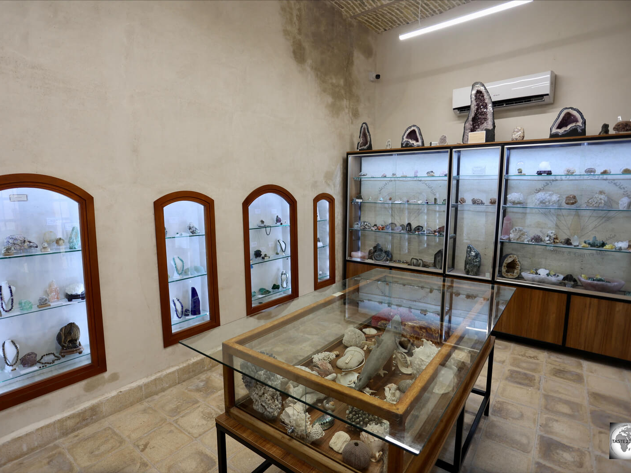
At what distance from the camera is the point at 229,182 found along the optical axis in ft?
12.2

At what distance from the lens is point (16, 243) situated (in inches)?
94.1

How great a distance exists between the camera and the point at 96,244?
2704 mm

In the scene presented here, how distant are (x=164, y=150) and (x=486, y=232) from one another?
13.3 ft

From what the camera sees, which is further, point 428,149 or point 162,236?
point 428,149

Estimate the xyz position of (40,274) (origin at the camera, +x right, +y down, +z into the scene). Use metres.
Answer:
(-2.06, 0.28, 2.54)

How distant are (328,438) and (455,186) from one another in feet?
13.4

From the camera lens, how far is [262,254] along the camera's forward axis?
4283mm

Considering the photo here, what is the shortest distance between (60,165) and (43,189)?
0.21 metres

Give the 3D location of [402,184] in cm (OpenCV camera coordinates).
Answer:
(130, -78, 534)

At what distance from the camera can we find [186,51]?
3.22 meters

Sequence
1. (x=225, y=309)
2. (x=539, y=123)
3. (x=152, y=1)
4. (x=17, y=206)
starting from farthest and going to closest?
(x=539, y=123), (x=225, y=309), (x=152, y=1), (x=17, y=206)

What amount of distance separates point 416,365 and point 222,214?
2.57 meters

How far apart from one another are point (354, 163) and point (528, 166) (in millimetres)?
2316

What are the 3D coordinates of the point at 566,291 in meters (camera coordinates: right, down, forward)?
(2.81, 0.61, 4.08)

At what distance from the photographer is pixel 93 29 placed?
259cm

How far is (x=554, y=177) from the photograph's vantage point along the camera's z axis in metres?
4.29

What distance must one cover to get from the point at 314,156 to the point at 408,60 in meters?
2.36

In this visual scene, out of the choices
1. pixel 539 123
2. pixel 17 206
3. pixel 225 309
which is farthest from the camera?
pixel 539 123

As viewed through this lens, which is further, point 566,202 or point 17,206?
point 566,202

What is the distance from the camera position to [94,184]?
268 cm

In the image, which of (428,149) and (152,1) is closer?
(152,1)

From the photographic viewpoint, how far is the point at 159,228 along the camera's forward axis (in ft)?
10.2
